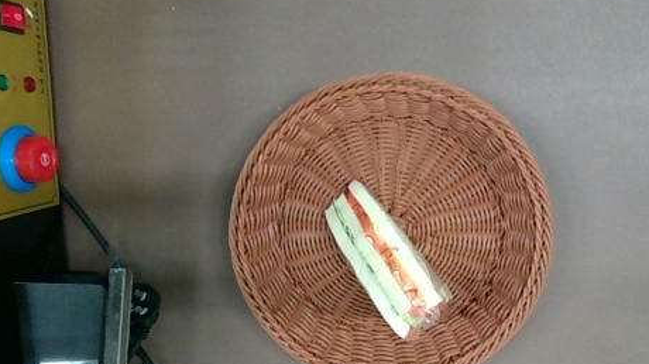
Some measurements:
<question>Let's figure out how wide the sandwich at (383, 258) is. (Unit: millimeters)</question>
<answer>55 mm, roughly.</answer>
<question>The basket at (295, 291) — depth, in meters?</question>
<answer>It's 0.549 m away.</answer>
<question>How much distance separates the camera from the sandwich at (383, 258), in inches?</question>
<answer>I'd estimate 18.3 in.</answer>
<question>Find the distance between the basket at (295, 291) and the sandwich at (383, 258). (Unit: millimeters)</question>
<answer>I get 128 mm.</answer>
